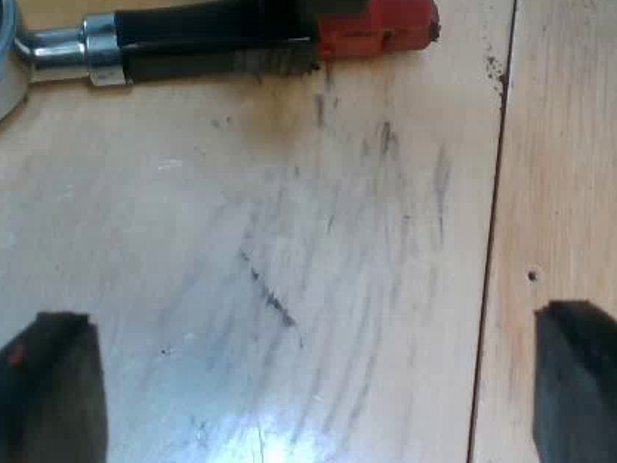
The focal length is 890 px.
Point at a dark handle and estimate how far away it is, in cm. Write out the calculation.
Location: (253, 33)
Endpoints: (116, 39), (313, 28)
Span in pixels = √((313 − 116)² + (39 − 28)²) = 197 px
Real span ≈ 7.0 cm
Distance = focal length × real span ÷ span in pixels = 890 × 7.0 ÷ 197 = 31.6 cm
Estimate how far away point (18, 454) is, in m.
0.089
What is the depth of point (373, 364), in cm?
29.9
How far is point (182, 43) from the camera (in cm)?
31.9
